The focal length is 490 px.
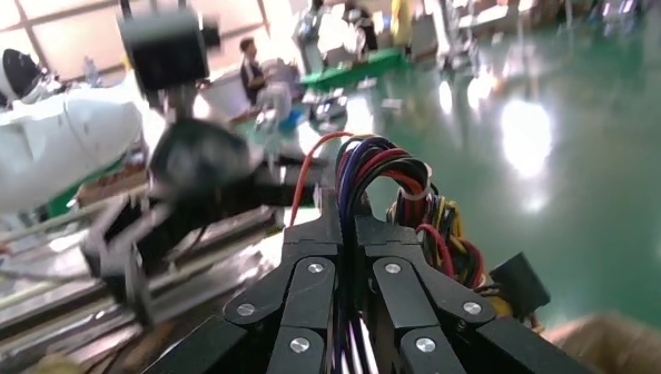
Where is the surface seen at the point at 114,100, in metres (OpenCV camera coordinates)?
(-0.235, -0.094, 0.520)

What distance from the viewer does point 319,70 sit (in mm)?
6620

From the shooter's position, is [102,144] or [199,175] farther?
[102,144]

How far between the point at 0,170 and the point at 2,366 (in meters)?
1.731

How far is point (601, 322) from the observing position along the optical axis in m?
0.493

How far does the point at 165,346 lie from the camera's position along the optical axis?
165.4 cm

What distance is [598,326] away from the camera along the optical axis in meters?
0.492

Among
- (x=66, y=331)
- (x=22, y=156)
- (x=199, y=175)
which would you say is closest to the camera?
(x=199, y=175)

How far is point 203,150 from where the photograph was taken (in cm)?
30.9

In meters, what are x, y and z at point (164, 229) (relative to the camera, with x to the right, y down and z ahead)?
(-0.097, 0.025, 0.278)

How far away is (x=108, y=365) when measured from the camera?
163.3 cm

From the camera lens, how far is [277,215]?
1.464m

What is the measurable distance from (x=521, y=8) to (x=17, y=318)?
8.320 metres

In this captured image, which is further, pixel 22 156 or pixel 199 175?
pixel 22 156

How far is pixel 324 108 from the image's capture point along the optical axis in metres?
6.496

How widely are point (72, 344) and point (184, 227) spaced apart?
1.878 meters

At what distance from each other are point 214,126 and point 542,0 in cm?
870.3
